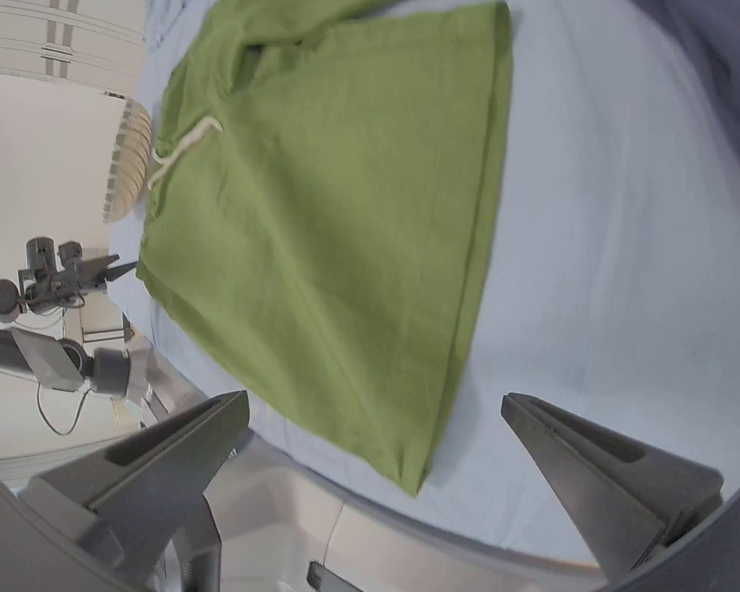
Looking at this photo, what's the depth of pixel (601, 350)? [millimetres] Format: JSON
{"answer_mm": 90}

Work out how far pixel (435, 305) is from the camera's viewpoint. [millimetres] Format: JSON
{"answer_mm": 128}

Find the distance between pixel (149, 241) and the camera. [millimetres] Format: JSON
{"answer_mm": 333}

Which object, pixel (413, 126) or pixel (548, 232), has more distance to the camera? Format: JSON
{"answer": "pixel (413, 126)"}

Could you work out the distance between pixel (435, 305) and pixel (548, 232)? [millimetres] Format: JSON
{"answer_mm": 59}

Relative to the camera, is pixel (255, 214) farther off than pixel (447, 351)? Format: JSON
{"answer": true}

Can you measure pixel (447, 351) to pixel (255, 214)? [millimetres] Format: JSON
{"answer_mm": 166}

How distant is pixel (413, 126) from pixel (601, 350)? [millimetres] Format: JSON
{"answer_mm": 132}

